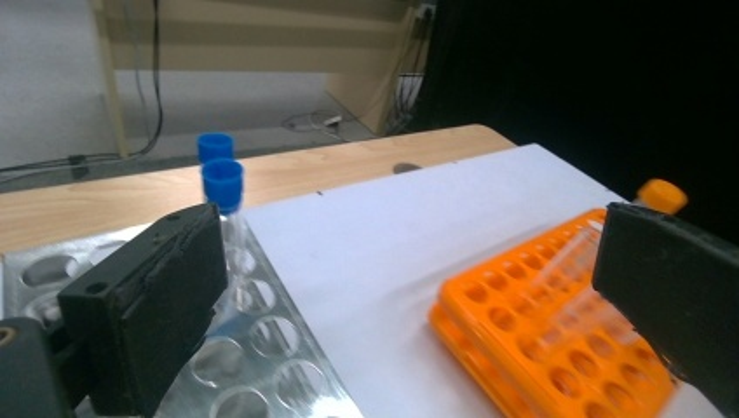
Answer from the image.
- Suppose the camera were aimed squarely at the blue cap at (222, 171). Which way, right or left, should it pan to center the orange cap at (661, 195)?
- Right.
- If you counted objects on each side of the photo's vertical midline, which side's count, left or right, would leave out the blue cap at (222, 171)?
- Right.
